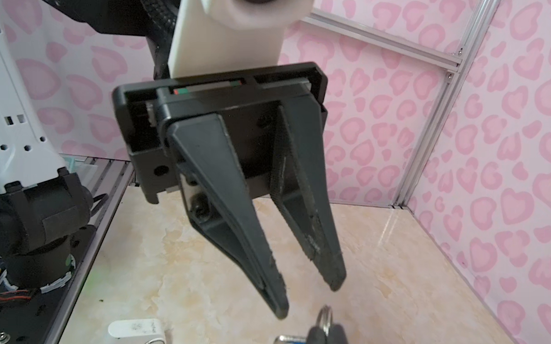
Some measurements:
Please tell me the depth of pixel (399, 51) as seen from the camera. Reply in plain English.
I'd say 26.6 inches.
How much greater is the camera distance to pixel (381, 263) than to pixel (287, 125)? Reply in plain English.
18.8 inches behind.
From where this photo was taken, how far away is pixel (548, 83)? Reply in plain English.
About 20.5 inches from the camera.
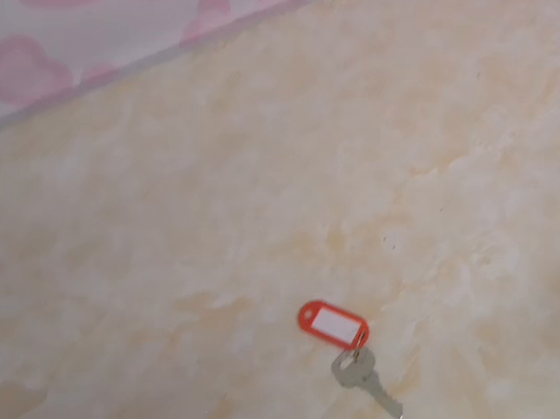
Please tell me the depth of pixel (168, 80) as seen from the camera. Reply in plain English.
I'd say 20.2 inches.
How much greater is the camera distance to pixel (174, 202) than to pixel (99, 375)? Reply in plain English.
2.5 inches behind.
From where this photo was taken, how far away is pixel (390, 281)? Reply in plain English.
About 14.1 inches from the camera.
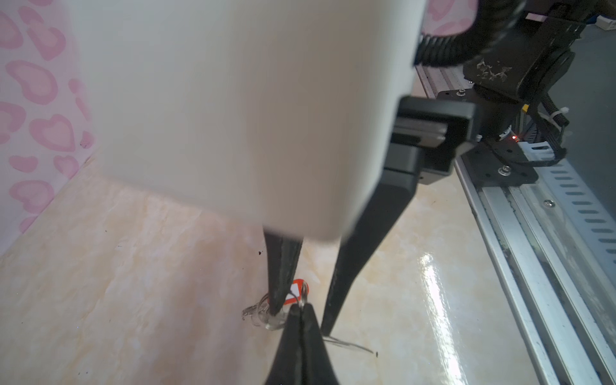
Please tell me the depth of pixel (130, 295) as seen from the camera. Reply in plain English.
I'd say 11.0 inches.
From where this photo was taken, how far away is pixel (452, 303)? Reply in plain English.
About 8.6 inches from the camera.
